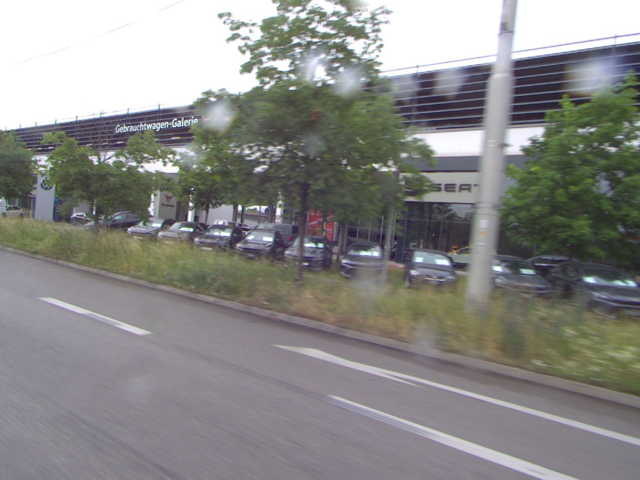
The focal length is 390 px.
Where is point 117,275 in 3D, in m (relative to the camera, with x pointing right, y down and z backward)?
(-5.97, 1.00, -11.29)

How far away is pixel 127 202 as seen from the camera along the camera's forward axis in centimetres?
1515

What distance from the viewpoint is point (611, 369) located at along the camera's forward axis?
20.2ft

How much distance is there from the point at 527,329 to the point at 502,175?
319 cm

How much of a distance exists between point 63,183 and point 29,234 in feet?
14.2

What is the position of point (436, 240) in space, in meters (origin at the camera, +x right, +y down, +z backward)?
(10.39, 0.02, -36.08)

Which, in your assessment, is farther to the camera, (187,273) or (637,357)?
(187,273)

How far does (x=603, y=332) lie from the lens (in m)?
7.23

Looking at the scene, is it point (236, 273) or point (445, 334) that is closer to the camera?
point (445, 334)

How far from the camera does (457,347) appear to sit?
6.94 m

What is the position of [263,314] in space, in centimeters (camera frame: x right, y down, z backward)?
(-125, 158, -863)

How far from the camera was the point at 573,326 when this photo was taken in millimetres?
7267

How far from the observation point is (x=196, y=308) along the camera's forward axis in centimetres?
841

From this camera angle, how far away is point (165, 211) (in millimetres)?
28728

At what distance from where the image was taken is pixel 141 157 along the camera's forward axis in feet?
51.3

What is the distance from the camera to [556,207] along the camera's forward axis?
15.7m

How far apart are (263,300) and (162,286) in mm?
3149

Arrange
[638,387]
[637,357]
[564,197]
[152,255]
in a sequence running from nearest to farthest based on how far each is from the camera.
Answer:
[638,387] → [637,357] → [152,255] → [564,197]

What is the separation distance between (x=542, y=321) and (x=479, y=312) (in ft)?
4.76

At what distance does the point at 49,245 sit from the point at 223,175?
902cm

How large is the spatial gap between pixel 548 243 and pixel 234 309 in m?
12.2

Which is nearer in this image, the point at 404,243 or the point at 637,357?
the point at 637,357

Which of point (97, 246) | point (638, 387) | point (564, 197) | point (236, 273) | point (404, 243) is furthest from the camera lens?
point (404, 243)
